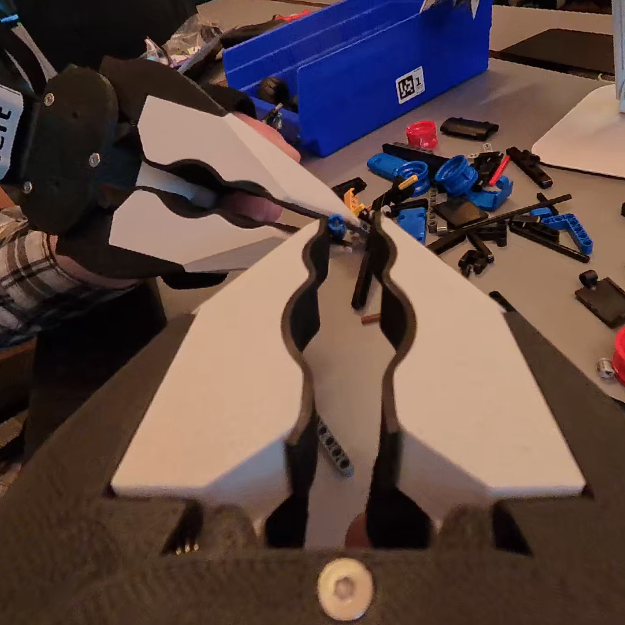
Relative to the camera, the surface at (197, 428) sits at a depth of 75mm.
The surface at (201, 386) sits 81mm from the camera.
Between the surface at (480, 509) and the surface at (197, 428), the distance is 42mm.
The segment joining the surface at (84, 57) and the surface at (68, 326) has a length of 1003mm.
